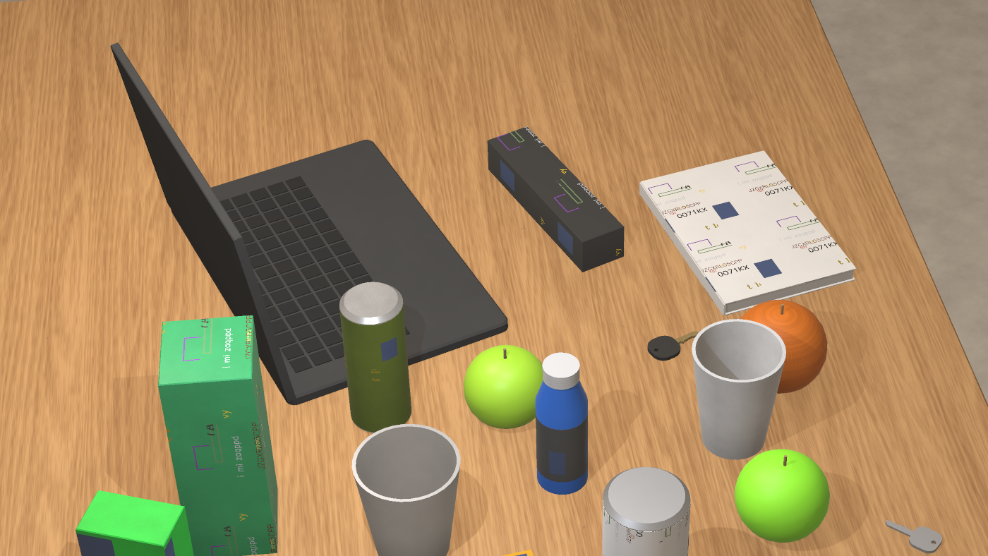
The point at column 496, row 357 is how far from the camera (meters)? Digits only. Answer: 1.75
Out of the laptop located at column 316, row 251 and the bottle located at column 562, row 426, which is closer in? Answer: bottle
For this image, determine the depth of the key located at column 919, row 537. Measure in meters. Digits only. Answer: 1.66
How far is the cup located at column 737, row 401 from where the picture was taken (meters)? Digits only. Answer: 1.68
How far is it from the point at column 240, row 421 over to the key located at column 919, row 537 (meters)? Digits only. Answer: 0.56
